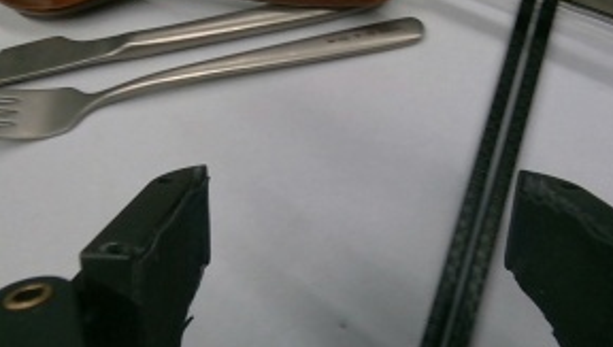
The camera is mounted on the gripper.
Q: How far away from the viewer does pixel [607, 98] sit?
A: Maybe 152 millimeters.
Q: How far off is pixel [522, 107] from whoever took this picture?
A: Roughly 154 millimeters.
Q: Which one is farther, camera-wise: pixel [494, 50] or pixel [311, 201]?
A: Pixel [494, 50] is further away.
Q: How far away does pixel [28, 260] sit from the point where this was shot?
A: Maybe 144 millimeters.
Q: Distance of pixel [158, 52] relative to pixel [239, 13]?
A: Close to 36 millimeters.
